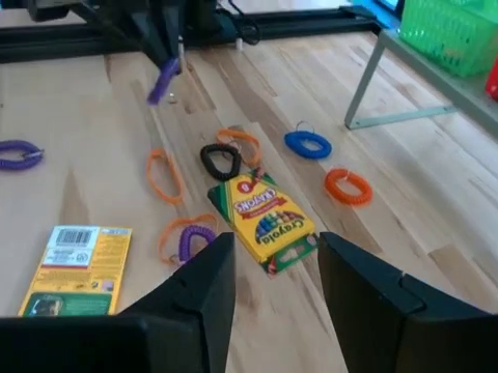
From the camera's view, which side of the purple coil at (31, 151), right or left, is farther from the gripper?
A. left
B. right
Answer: A.
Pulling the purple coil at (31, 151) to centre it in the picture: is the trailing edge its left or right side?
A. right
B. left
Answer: B.
